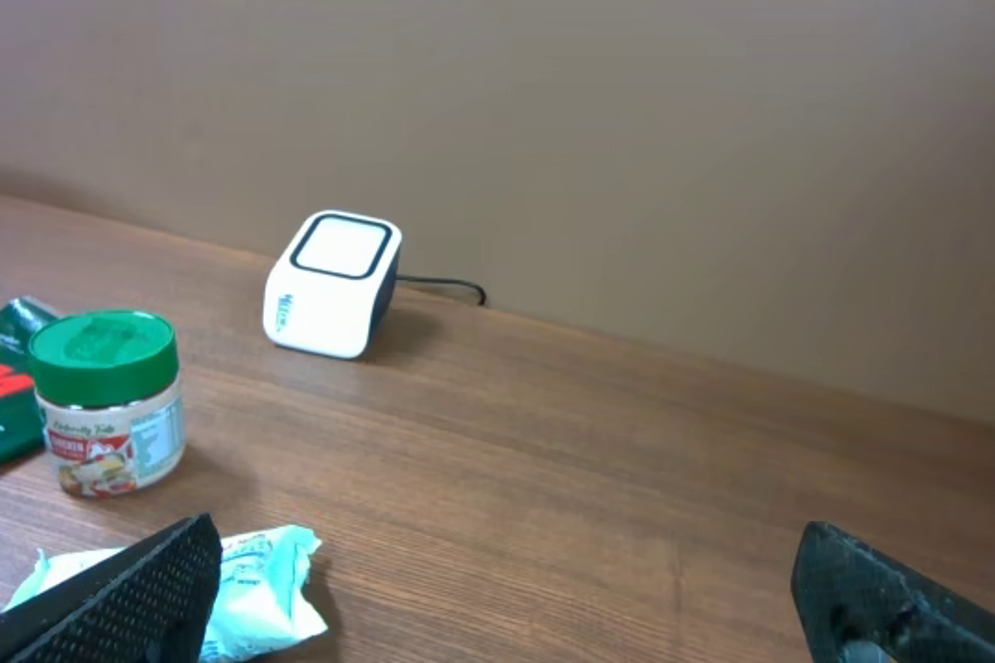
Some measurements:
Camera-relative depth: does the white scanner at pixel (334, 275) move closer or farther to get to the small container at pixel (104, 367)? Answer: Closer.
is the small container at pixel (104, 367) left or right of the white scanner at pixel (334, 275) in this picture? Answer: Left.
